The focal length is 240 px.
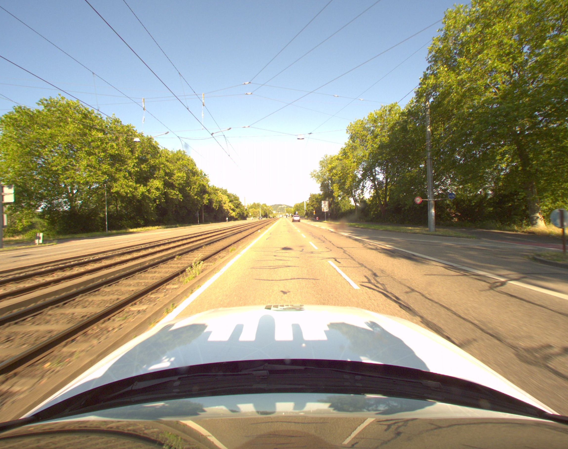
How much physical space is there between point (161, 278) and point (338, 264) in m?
5.22

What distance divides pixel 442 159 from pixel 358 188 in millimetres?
15943

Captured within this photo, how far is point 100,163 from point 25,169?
7.87 metres

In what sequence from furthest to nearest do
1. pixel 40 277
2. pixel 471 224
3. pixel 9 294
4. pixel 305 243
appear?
pixel 471 224 → pixel 305 243 → pixel 40 277 → pixel 9 294

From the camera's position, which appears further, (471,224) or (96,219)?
(96,219)

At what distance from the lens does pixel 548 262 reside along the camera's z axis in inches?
276

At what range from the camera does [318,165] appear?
65318mm

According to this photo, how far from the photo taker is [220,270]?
267 inches

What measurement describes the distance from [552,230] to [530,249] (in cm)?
1002

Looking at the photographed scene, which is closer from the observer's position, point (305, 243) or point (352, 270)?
point (352, 270)

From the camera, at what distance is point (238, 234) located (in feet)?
75.3

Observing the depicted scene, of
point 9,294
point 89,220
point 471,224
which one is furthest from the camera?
point 89,220

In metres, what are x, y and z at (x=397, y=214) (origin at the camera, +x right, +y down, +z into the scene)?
(17.27, -1.60, 36.47)

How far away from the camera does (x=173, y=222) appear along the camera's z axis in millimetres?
55259

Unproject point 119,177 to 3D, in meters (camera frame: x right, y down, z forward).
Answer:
(-22.40, -6.30, 32.10)

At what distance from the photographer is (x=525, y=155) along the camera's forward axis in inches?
711

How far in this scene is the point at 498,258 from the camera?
8.06 m

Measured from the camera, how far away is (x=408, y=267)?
22.8 ft

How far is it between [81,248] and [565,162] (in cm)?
3114

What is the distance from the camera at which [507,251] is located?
9.46 meters

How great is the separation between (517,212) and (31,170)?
51.1 m

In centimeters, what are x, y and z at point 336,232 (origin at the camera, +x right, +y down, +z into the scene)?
(487, 67, 2233)

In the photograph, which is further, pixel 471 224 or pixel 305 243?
pixel 471 224
